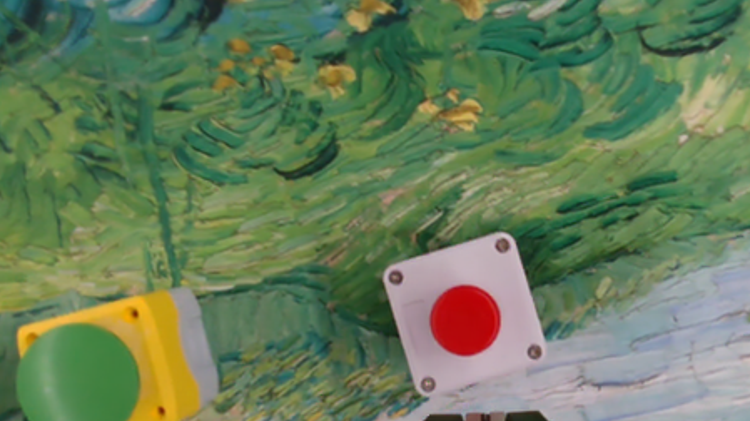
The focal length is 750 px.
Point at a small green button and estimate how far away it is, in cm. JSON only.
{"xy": [76, 383], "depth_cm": 37.7}
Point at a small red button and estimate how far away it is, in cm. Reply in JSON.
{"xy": [466, 314], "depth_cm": 37.1}
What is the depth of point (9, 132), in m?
0.458
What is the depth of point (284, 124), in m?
0.459
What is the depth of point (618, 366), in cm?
46.4
